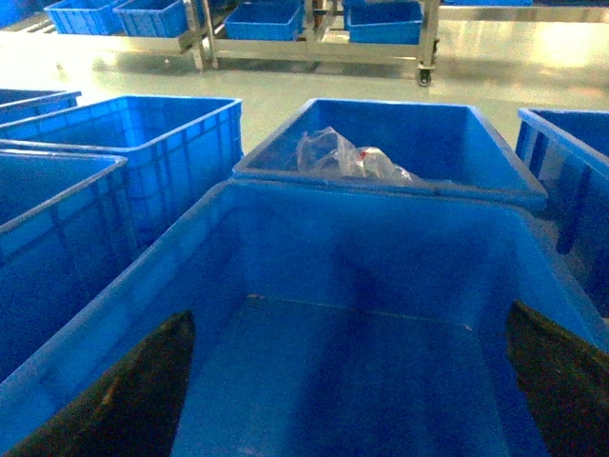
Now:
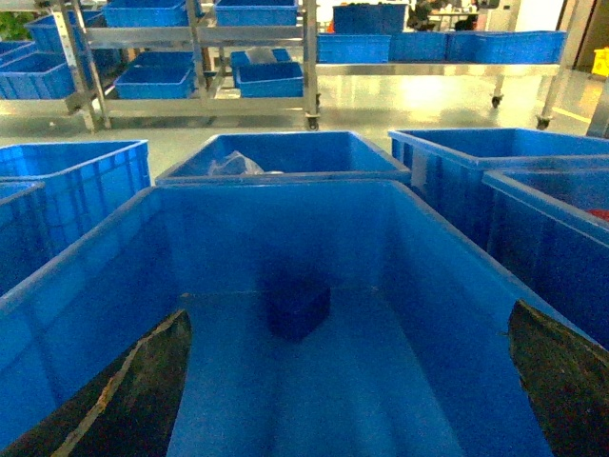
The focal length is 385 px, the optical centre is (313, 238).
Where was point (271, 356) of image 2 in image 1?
[332, 401]
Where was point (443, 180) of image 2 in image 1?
[587, 196]
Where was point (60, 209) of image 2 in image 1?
[144, 183]
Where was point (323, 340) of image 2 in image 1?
[395, 393]
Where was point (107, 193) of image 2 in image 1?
[194, 161]
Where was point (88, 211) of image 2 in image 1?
[172, 183]
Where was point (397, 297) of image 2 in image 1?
[497, 359]
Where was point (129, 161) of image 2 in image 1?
[220, 124]
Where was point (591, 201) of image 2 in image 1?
out of view
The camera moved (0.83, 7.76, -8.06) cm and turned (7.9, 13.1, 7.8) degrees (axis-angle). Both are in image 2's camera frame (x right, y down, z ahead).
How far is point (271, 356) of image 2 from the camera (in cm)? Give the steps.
Match in image 1: (332, 401)
Lens distortion: small
With the camera's turn undone = (332, 401) rotated by (-7.9, -13.1, -7.8) degrees = (269, 471)
Disparity in y = 471 - 356 = 115 px
Pixels from centre = 471 - 238 = 233 px
Depth = (focal length * move down - pixels from centre * move ahead) / disparity = (385 * 7.76 - 233 * (-8.06)) / 115 = (2987.6 - (-1877.98)) / 115 = 4865.58 / 115 = 42.3 cm
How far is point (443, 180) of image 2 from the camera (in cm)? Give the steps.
Match in image 1: (587, 196)
Lens distortion: small
With the camera's turn undone = (587, 196) rotated by (-7.9, -13.1, -7.8) degrees = (466, 225)
Disparity in y = 225 - 180 = 45 px
Pixels from centre = 225 - 238 = -13 px
Depth = (focal length * move down - pixels from centre * move ahead) / disparity = (385 * 7.76 - (-13) * (-8.06)) / 45 = (2987.6 - 104.78) / 45 = 2882.82 / 45 = 64.1 cm
